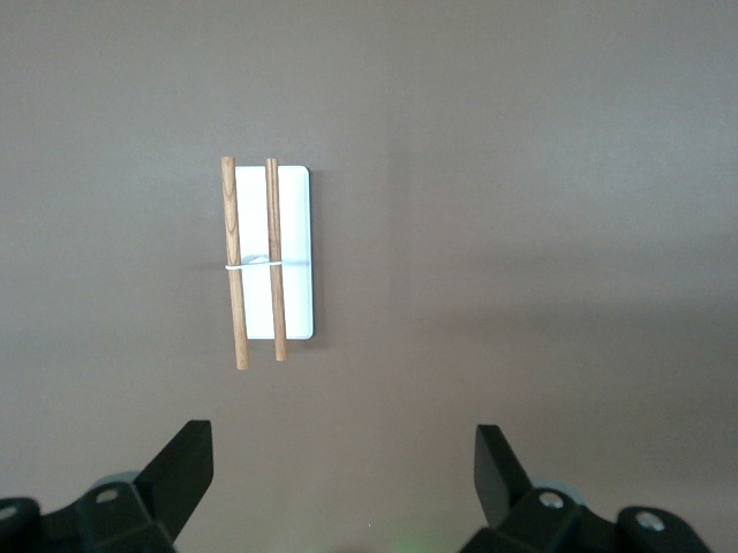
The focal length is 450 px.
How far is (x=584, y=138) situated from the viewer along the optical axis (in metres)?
0.59

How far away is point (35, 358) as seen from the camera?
65.7cm

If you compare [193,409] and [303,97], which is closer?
[303,97]

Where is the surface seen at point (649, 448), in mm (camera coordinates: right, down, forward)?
(412, 249, 658)

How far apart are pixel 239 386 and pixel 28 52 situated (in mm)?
532

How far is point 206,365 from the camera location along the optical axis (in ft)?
2.15

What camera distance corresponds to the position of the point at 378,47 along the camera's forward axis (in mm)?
580

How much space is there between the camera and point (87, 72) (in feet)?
1.94

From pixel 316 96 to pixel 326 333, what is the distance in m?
0.33

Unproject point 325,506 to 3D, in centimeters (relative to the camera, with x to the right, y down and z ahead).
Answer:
(-7.2, 34.7, 68.5)

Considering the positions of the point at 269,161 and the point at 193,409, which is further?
the point at 193,409

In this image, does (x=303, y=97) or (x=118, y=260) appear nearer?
(x=303, y=97)

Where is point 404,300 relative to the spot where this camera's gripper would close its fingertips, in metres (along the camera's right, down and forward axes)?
(0.055, -0.036, 0.467)

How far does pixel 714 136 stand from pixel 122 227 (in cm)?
81.3

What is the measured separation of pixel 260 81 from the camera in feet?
1.93

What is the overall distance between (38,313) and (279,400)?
14.69 inches

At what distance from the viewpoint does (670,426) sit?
0.65 m

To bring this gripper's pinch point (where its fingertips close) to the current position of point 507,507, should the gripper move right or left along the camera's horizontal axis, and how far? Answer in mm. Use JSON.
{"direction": "right", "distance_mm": 46}

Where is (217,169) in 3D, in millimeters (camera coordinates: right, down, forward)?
(-212, -153, 609)

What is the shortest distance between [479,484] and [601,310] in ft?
1.83

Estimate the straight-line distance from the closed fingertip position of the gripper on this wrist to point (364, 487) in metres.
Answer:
0.57

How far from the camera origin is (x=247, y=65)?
58.7cm

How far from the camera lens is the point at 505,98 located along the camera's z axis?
1.921 ft

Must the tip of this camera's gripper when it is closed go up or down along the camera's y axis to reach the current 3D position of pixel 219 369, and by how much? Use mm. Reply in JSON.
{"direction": "down", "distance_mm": 67}

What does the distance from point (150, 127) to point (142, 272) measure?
0.20m
